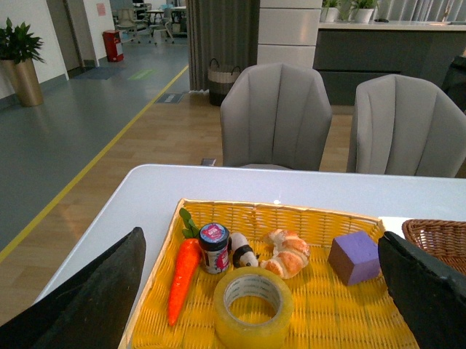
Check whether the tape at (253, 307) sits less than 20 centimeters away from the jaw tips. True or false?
false

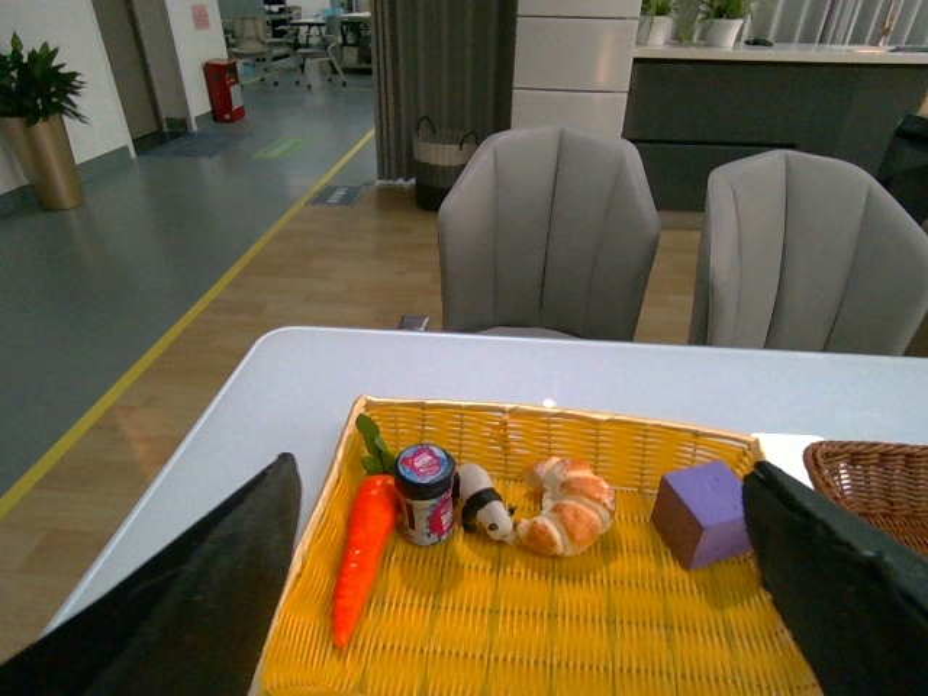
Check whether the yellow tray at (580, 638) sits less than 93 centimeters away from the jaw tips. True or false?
true

